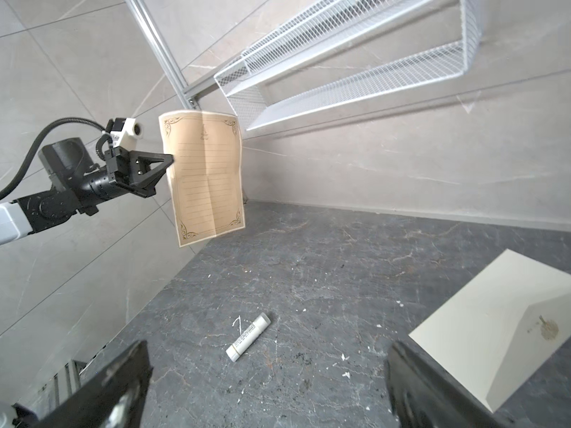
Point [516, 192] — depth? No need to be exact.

18 inches

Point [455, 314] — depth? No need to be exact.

15 inches

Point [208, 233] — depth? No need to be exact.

18 inches

